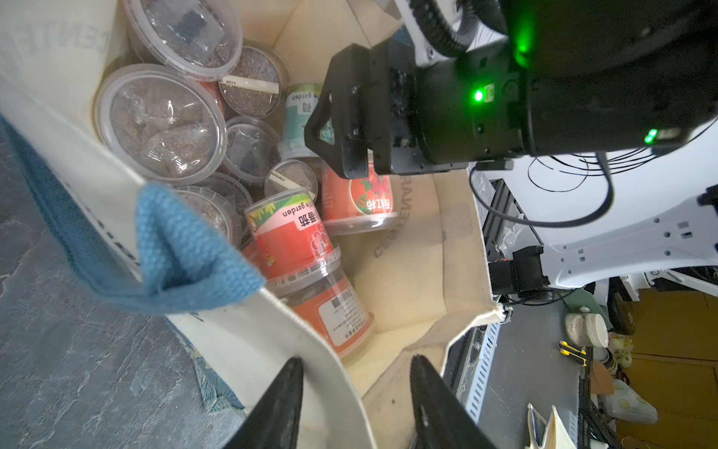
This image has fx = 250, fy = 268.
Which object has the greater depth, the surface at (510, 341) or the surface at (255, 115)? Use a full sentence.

Of the pair the surface at (510, 341) and the surface at (255, 115), the one farther out is the surface at (510, 341).

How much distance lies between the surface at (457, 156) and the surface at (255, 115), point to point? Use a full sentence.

The Euclidean distance from the surface at (457, 156) to the surface at (255, 115) measures 7.4 in.

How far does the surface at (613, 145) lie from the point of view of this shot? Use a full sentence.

The image puts the surface at (613, 145) at a depth of 4.1 in.

